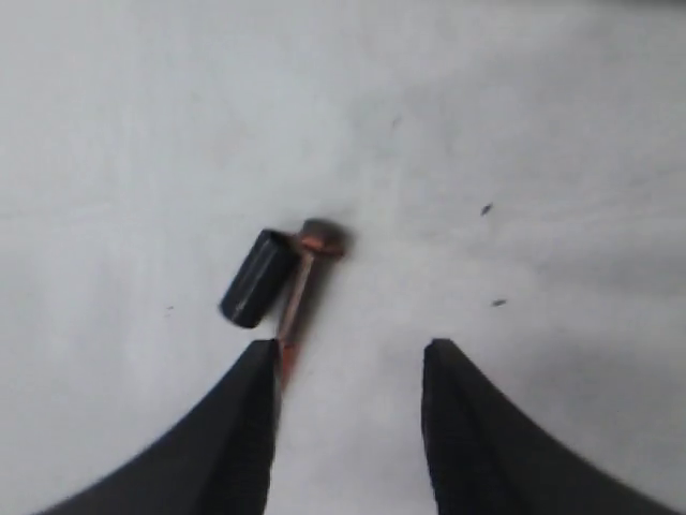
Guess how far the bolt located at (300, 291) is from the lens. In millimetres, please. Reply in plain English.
The camera is separated from the bolt located at (300, 291) by 200 millimetres.

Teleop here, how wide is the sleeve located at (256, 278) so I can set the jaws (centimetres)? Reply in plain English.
To fit around the sleeve located at (256, 278), the fingers should spread 1.8 centimetres.

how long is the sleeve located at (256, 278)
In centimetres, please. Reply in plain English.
Along its longest axis, the sleeve located at (256, 278) measures 4.0 centimetres.

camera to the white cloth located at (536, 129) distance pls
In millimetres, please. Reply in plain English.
In this image, the depth of the white cloth located at (536, 129) is roughly 175 millimetres.

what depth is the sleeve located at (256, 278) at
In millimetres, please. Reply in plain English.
From where the picture was taken, the sleeve located at (256, 278) is about 198 millimetres away.

